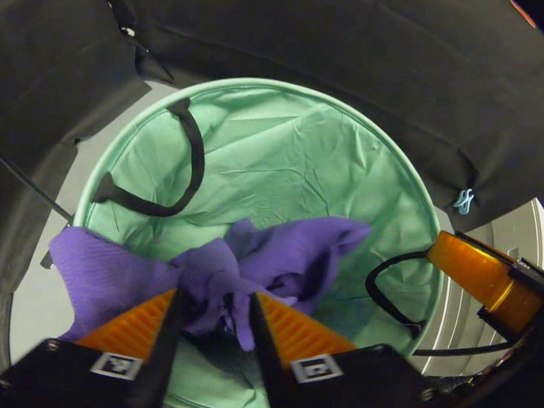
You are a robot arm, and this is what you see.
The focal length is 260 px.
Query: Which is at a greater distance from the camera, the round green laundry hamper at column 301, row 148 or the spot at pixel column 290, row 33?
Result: spot at pixel column 290, row 33
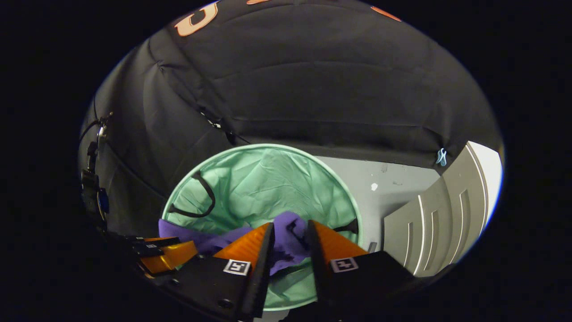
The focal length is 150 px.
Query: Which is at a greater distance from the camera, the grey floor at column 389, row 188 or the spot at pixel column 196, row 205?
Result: grey floor at column 389, row 188
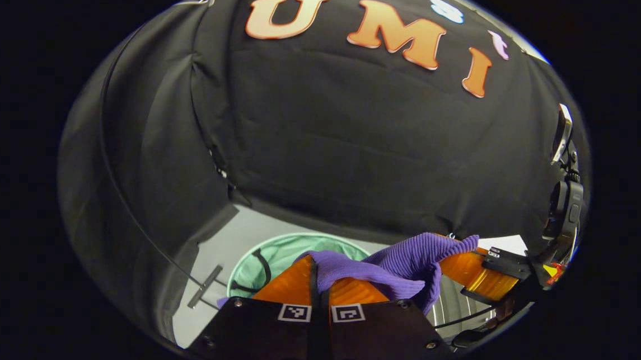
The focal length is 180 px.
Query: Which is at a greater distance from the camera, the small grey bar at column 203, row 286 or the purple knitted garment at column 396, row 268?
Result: small grey bar
